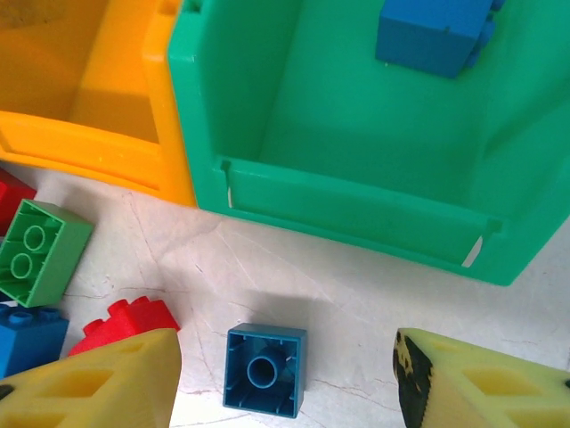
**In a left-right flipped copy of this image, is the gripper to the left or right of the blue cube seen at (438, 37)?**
Right

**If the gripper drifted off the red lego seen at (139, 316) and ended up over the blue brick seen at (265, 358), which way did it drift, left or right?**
Right

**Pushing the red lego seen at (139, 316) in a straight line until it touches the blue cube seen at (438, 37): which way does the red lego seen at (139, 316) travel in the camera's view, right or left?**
Right

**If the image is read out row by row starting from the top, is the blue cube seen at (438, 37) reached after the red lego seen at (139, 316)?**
No

